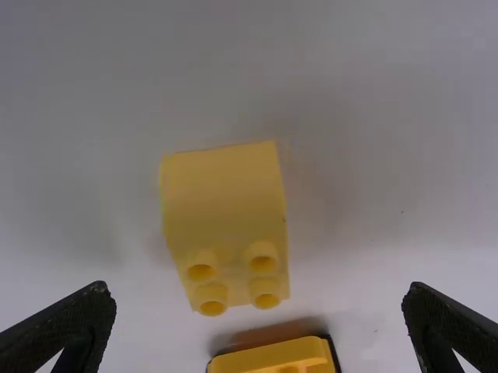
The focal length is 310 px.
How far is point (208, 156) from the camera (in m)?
0.081
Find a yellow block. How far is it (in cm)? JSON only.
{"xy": [306, 353], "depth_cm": 12.5}
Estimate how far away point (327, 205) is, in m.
0.101
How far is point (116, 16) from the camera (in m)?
0.065
